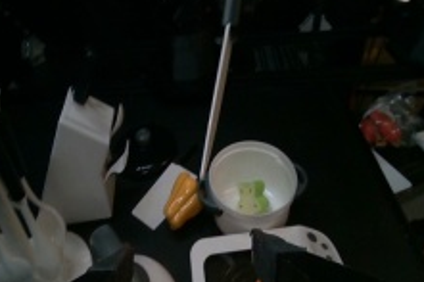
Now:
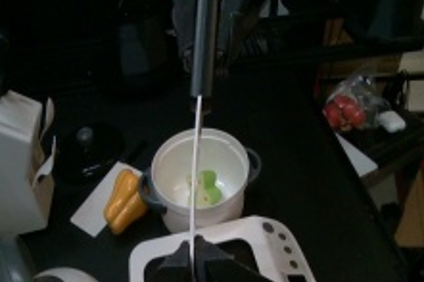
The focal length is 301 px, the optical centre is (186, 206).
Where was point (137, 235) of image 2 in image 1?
[191, 232]
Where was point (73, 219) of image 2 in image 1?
[134, 212]
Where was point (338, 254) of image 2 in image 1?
[374, 267]
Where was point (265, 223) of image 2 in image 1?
[309, 233]
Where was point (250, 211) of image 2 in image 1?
[295, 221]
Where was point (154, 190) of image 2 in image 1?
[211, 194]
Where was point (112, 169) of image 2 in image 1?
[167, 170]
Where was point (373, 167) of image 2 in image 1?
[407, 185]
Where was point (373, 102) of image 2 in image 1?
[410, 121]
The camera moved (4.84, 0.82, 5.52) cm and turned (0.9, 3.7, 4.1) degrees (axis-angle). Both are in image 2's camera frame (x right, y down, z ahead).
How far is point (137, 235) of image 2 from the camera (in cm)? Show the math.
Match in image 1: (191, 232)
Lens distortion: small, but non-square pixels can throw off triangulation
Estimated depth: about 41.8 cm
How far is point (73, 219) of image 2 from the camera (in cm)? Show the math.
Match in image 1: (134, 212)
Lens distortion: small
Corrected for the turn = (134, 212) rotated by (-0.9, -3.7, -4.1) degrees = (114, 221)
Parallax in x = 114 - 73 = 41 px
Pixels from centre = 114 - 186 = -72 px
Depth = (focal length * move right - pixels from centre * move ahead) / parallax = (301 * 4.84 - (-72) * 5.52) / 41 = (1456.84 - (-397.44)) / 41 = 1854.28 / 41 = 45.2 cm
